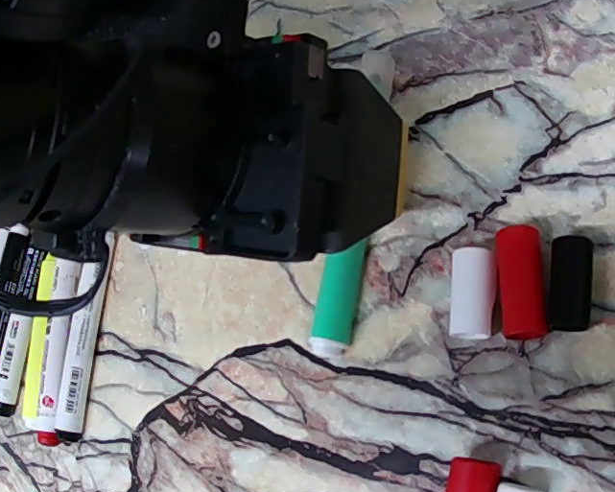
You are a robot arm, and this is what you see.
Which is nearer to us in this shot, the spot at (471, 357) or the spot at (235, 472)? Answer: The spot at (471, 357)
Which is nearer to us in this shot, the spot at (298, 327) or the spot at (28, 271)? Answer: The spot at (298, 327)
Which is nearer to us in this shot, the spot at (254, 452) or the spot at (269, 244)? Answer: The spot at (269, 244)
